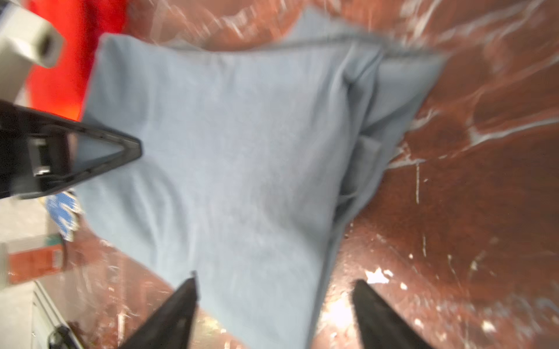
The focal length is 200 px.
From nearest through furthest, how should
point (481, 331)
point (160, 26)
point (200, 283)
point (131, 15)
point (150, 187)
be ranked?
point (481, 331) < point (200, 283) < point (150, 187) < point (160, 26) < point (131, 15)

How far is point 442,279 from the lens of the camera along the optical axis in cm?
10.9

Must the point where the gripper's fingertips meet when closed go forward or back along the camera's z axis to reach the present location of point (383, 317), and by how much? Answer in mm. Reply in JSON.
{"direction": "back", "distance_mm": 27}

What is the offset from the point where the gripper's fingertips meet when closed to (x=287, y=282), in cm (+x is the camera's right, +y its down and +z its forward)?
(1.2, 2.0, 4.5)

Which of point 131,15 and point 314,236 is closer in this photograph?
point 314,236

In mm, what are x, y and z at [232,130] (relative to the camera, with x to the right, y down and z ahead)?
(-31, -32, 150)

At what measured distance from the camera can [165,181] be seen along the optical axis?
0.593ft

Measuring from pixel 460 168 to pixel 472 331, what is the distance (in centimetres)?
8.1

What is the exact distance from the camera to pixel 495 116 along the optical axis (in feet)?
0.326

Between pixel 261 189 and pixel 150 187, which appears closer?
pixel 261 189

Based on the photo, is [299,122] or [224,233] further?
[224,233]

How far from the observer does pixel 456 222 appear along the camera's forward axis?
0.349 ft

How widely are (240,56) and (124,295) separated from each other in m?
0.354

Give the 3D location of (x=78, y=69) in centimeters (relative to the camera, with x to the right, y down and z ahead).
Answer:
(-26.8, -13.8, 27.2)

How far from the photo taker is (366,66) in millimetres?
117

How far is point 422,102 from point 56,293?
758mm

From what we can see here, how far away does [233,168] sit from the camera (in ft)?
0.483

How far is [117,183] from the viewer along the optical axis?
19.1 centimetres

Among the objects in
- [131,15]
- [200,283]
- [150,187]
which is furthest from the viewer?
[131,15]

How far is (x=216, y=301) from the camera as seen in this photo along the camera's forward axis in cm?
16.4

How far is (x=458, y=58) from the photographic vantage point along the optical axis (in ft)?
0.348

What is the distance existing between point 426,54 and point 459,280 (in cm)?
11.9

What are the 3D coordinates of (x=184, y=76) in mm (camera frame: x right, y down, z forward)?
(-74, -78, 166)

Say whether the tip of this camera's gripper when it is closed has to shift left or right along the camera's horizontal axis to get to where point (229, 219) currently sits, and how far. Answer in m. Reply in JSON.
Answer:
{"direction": "left", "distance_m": 0.031}

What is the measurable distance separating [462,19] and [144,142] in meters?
0.246

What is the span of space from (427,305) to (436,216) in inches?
1.90

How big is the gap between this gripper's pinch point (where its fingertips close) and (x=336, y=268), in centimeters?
6.4
